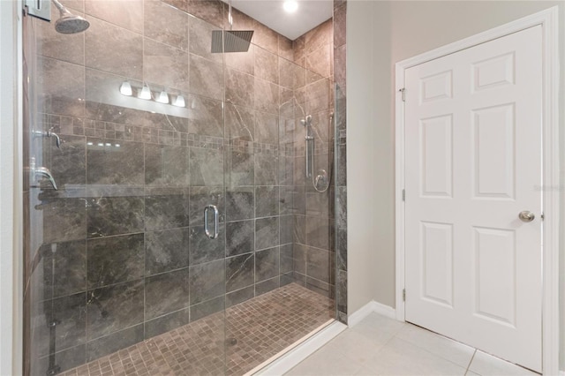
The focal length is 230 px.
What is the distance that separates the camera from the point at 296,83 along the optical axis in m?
2.61

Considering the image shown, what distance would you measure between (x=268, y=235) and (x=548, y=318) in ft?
6.92

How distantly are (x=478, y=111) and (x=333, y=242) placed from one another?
148 cm

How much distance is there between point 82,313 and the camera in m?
1.48

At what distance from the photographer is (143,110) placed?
1.69 m

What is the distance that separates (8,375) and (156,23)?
6.66ft

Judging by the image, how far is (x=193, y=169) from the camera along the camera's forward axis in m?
1.81

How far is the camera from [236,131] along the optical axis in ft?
7.38

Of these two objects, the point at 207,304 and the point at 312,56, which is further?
the point at 312,56

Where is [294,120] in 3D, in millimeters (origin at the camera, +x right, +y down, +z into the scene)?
(132, -748, 2570)

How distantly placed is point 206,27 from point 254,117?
85cm

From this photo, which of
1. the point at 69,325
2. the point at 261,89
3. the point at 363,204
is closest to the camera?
the point at 69,325

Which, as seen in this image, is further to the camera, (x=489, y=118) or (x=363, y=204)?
(x=363, y=204)

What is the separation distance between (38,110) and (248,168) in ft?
4.90

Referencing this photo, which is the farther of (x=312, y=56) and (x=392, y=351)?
(x=312, y=56)

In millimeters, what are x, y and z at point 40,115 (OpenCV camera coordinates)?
(-1291, -388, 1237)

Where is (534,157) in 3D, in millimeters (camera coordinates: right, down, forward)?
(1560, -189, 1438)

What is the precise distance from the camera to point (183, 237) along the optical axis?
185 cm

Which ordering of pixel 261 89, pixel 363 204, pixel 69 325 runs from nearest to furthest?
pixel 69 325
pixel 363 204
pixel 261 89

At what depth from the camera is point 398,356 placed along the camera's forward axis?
159cm

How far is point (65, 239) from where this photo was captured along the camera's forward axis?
1411 millimetres

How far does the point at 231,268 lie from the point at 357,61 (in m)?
2.21

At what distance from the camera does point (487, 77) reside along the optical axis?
5.25 feet
